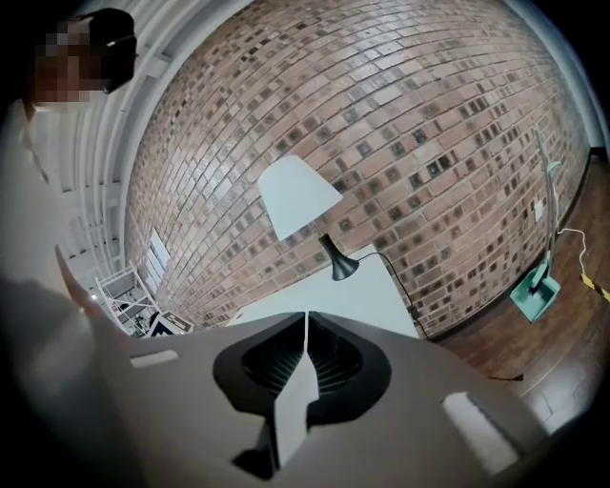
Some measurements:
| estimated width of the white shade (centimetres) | 16.2 |
